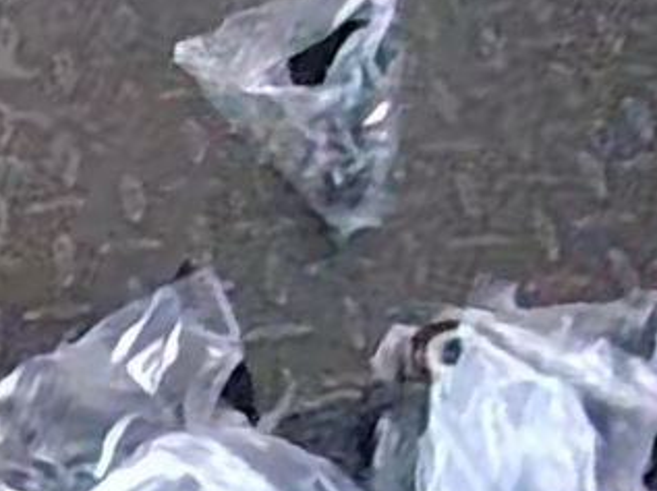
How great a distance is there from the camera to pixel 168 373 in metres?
0.52

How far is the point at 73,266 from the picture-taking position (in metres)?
0.67

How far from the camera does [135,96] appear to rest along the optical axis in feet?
2.37

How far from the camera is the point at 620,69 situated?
2.414 feet

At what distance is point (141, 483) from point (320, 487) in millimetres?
59

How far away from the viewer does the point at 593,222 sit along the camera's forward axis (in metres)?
0.69

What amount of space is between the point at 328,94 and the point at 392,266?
0.09 m

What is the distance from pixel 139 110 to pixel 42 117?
5.2 centimetres

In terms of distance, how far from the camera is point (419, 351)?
1.728 feet

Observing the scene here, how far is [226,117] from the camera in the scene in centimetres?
67.8

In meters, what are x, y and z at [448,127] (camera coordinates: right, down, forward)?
(0.055, -0.054, 0.702)

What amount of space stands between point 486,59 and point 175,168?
0.16 meters

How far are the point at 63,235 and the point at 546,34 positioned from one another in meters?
0.26

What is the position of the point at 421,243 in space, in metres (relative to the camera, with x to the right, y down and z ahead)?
(0.041, -0.001, 0.675)

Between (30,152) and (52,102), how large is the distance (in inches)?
1.37

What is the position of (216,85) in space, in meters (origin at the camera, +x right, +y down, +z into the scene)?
(-0.050, -0.072, 0.673)

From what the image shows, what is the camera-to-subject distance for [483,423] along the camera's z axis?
423 millimetres

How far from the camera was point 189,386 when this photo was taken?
512 mm
